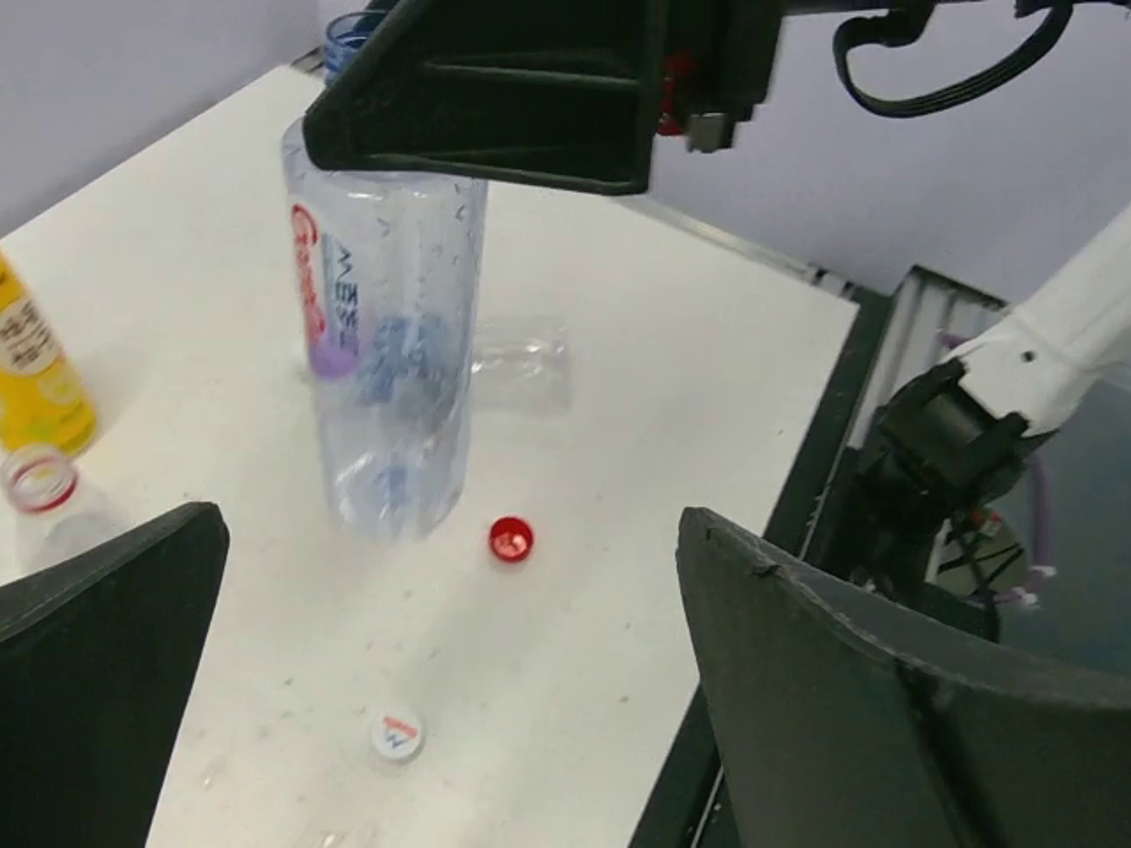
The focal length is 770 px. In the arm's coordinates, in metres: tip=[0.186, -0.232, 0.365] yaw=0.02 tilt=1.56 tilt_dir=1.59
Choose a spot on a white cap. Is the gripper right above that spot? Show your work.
White cap: at (396, 734)
Spot straight below the gripper: below the image
Gap right in the image ≈ -0.011 m
Gap up in the image ≈ 0.063 m
Image right, in the arm's axes = (cos(yaw), sin(yaw)) = (cos(0.02), sin(0.02)) = (1.000, 0.020)
Image up, in the arm's axes = (-sin(yaw), cos(yaw)) = (-0.020, 1.000)
Move = gap right × image right + gap up × image up = -0.011 × (1.000, 0.020) + 0.063 × (-0.020, 1.000) = (-0.012, 0.063) m
Target = tip + move = (0.186, -0.232) + (-0.012, 0.063) = (0.174, -0.169) m
Length of the move = √((-0.012)² + 0.063²) = 0.064 m
Lined up (within 0.02 m)? 0.064 ≥ 0.02, so no
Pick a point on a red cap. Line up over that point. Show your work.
Red cap: at (509, 537)
Spot straight below the gripper: below the image
Gap right in the image ≈ 0.060 m
Gap up in the image ≈ 0.201 m
Image right, in the arm's axes = (cos(yaw), sin(yaw)) = (cos(0.02), sin(0.02)) = (1.000, 0.020)
Image up, in the arm's axes = (-sin(yaw), cos(yaw)) = (-0.020, 1.000)
Move = gap right × image right + gap up × image up = 0.060 × (1.000, 0.020) + 0.201 × (-0.020, 1.000) = (0.056, 0.202) m
Target = tip + move = (0.186, -0.232) + (0.056, 0.202) = (0.242, -0.030) m
Length of the move = √(0.056² + 0.202²) = 0.210 m
Lined up before the move (within 0.02 m)? 0.210 ≥ 0.02, so no
